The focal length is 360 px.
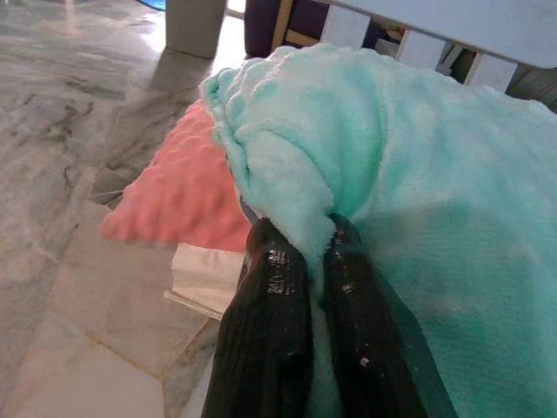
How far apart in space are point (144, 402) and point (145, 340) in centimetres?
9.2

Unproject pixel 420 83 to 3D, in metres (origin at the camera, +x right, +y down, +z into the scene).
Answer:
(0.059, -0.053, 0.148)

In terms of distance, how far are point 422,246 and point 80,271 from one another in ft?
2.11

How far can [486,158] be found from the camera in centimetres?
12.7

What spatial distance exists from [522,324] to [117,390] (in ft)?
1.73

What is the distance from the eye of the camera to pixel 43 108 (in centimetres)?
97.3

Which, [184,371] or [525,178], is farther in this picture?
[184,371]

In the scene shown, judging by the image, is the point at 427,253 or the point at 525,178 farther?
the point at 525,178

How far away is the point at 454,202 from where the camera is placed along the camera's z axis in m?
0.11

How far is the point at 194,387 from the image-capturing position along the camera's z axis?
50.9cm

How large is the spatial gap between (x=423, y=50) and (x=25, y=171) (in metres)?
0.81

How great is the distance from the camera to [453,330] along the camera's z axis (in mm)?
89

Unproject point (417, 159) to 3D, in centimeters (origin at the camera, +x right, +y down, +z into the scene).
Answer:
(4.4, -1.6, 11.5)

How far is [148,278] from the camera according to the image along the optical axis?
63.1 cm

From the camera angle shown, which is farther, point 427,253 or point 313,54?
point 313,54

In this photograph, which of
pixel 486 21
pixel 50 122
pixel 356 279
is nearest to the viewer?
pixel 356 279

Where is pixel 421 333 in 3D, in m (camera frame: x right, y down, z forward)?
(0.027, 0.024, 0.067)

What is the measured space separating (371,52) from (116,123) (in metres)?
1.02

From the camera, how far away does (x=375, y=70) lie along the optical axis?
133mm

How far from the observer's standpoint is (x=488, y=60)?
1.349ft

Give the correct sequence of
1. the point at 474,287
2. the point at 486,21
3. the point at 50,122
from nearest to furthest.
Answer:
the point at 474,287 < the point at 486,21 < the point at 50,122

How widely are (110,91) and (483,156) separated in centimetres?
127.0

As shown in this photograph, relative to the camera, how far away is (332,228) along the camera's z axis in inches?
3.30
